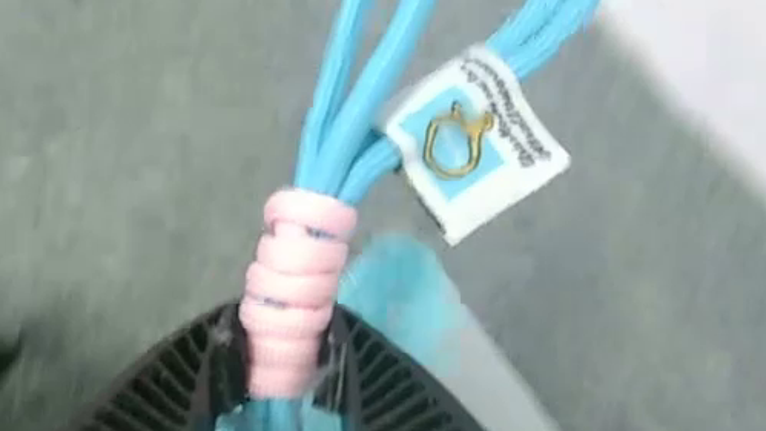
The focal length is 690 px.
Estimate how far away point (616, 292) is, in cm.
35.6
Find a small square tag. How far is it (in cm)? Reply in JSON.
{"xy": [473, 144], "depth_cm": 12.4}
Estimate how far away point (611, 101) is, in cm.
40.9
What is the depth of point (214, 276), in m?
0.308
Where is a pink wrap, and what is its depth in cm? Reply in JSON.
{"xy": [290, 282], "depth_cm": 12.2}
